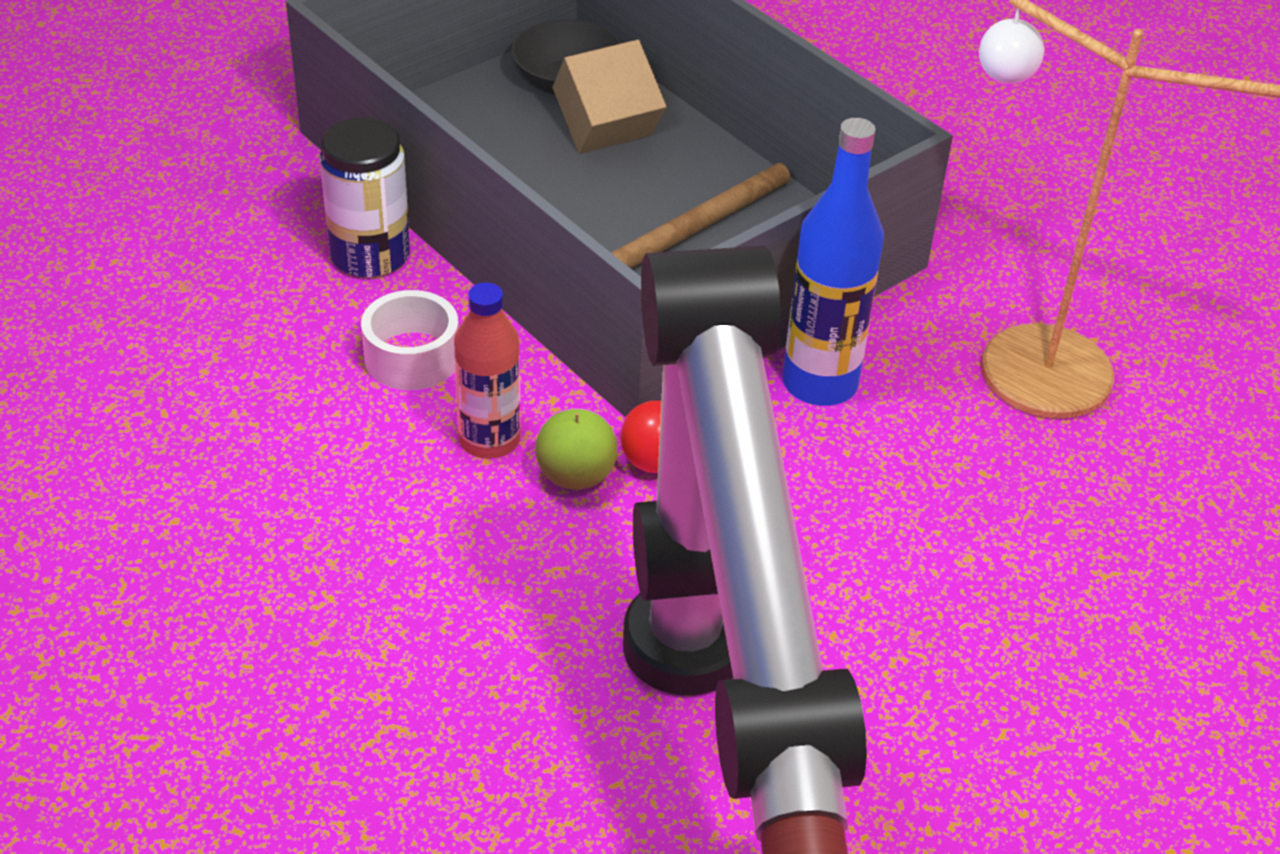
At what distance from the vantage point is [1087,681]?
152.8cm

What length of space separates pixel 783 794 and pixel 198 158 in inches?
45.46

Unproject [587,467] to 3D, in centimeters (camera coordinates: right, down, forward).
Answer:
(-4.7, 3.6, 162.0)

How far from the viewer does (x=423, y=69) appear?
2.09 meters

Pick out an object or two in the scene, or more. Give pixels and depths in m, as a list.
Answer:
- bottle (835, 279): 1.643 m
- box (608, 96): 1.976 m

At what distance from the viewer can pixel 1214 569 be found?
1.62m

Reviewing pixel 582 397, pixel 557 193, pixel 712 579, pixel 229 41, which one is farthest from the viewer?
pixel 229 41

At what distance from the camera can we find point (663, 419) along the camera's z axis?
1345 mm

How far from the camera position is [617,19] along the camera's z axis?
7.034 feet

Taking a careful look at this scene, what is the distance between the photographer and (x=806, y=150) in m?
1.97

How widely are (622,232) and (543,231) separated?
0.24 metres

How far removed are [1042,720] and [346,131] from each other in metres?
0.88

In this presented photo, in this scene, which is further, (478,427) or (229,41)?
(229,41)

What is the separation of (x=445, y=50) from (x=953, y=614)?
944 millimetres

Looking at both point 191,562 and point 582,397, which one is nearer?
point 191,562

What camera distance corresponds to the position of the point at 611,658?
1.52 meters

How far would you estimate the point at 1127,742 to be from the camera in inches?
58.43

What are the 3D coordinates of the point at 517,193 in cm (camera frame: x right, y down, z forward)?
(-11.6, -22.1, 170.7)
